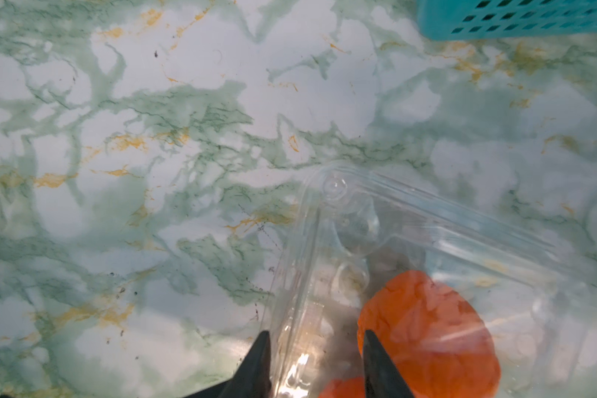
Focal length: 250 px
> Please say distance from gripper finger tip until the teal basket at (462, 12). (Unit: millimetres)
~177 millimetres
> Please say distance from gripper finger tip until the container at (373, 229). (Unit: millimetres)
~101 millimetres
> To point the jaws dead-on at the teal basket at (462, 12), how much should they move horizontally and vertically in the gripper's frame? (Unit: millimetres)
right 84 millimetres, then up 115 millimetres
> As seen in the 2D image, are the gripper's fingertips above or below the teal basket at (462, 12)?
below
